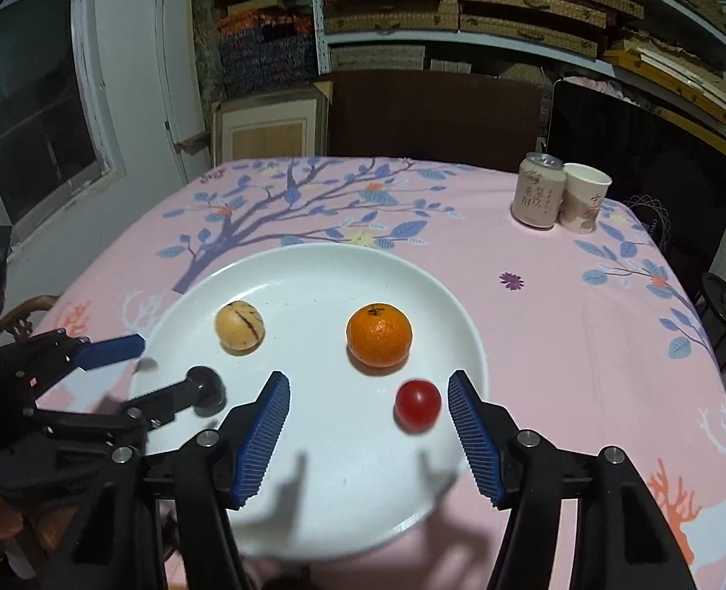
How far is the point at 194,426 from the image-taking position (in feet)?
0.63

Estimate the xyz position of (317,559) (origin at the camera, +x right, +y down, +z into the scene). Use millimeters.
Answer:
(-23, 129, 112)

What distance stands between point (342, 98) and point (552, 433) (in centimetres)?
131.5

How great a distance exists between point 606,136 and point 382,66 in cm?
90.4

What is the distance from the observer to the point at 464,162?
111.6 centimetres

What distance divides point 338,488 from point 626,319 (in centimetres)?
30.9

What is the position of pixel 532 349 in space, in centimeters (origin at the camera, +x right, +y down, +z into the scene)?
(14.1, 4.6, 23.4)

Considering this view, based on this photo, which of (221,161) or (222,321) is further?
(221,161)

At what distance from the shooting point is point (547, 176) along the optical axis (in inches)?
12.51

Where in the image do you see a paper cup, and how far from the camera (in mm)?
(584,196), 317 mm

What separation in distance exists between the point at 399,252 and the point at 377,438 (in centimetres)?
20.9

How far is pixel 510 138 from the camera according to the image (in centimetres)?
99.4

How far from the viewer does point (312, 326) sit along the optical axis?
0.26 meters

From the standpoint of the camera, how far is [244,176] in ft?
1.76

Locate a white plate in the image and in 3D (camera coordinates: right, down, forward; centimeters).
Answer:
(318, 460), at (-2.9, 10.4, 17.7)

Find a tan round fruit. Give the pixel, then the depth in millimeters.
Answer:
[239, 327], 226 millimeters

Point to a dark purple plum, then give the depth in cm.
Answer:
(205, 383), 19.3 cm

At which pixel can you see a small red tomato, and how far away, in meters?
(418,404), 0.176 meters

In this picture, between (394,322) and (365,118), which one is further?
(365,118)

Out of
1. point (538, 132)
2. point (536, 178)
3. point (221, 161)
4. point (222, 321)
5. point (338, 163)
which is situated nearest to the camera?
point (222, 321)

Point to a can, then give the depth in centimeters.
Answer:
(538, 197), 33.8 centimeters

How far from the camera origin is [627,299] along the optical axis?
25.7 cm

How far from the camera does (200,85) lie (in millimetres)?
1171
